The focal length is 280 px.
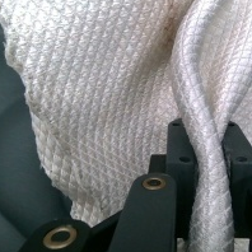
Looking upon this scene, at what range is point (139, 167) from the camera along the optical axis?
130mm

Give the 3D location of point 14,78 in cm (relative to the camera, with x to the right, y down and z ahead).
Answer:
(-5.9, -2.6, 16.4)

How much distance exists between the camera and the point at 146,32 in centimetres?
11.3

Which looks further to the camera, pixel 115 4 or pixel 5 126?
pixel 5 126

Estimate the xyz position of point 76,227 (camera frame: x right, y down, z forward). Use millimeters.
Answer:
(-10, 22, 64)

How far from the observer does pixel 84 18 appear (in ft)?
0.339

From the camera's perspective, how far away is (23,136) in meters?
0.163

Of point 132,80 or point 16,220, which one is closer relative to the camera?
point 132,80

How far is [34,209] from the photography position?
0.541 feet

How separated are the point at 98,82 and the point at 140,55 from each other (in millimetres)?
21

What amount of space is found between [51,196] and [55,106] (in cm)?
7.4

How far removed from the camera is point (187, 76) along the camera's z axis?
3.64 inches

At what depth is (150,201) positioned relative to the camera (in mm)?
65

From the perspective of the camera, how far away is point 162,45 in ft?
0.394

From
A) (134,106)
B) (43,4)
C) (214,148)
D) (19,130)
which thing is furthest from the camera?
(19,130)

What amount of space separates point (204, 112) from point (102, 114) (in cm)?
4.6

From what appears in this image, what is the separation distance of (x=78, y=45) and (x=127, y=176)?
0.198 feet

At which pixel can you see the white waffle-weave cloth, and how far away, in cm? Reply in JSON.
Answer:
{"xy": [117, 70], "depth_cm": 11.4}
